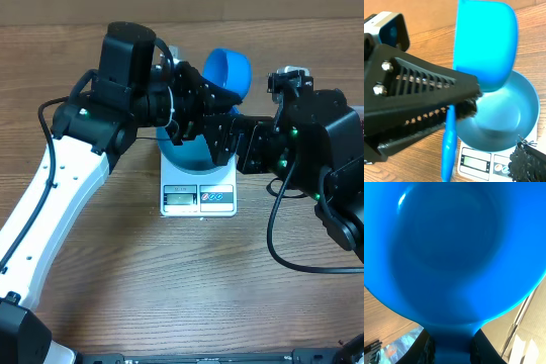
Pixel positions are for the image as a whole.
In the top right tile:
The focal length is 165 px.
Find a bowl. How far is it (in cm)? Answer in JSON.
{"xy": [512, 111], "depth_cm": 34.4}
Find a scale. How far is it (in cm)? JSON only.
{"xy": [482, 161], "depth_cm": 35.3}
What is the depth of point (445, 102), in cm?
10.0
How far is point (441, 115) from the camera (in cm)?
12.0
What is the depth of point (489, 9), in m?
0.116
